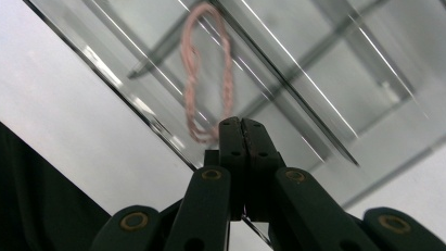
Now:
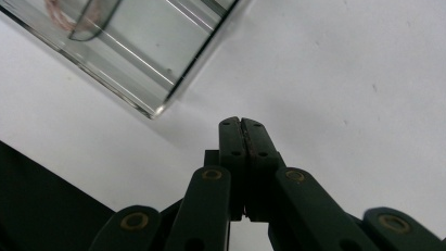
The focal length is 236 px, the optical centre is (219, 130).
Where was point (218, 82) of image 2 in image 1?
hidden
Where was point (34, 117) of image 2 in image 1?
[132, 189]
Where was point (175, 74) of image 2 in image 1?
hidden
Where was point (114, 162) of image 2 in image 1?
hidden
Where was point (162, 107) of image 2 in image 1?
hidden
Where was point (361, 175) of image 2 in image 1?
out of view
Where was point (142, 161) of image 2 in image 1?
hidden
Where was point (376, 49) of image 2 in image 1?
out of view
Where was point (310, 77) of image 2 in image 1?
[396, 201]
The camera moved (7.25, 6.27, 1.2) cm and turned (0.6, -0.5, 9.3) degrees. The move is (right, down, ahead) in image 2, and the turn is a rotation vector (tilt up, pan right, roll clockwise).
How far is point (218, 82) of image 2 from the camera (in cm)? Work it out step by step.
In image 1: hidden, so can't triangulate
Depth by eye: about 14.9 cm
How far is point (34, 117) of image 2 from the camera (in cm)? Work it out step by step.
In image 1: (132, 189)
Lens distortion: small
Corrected for the turn = (132, 189) rotated by (-0.6, 0.5, -9.3) degrees = (145, 205)
Shift in x = 145 - 34 = 111 px
Pixels from centre = 145 - 219 = -74 px
Depth = (focal length * move right - pixels from centre * move ahead) / shift = (236 * 7.25 - (-74) * 1.2) / 111 = (1711 - (-88.8)) / 111 = 1799.8 / 111 = 16.2 cm
